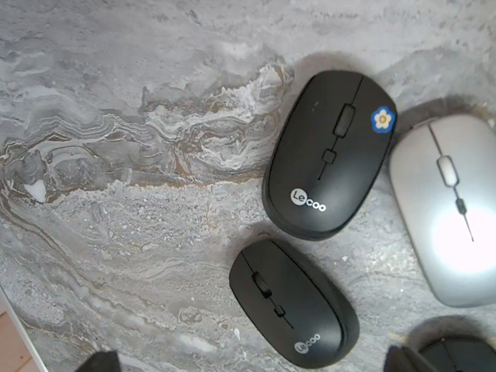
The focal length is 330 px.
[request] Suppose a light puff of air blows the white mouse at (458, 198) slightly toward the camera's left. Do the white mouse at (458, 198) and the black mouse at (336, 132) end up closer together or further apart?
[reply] closer together
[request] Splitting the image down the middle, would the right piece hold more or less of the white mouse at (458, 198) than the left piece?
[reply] more
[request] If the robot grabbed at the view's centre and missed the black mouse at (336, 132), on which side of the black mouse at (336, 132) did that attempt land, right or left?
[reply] left
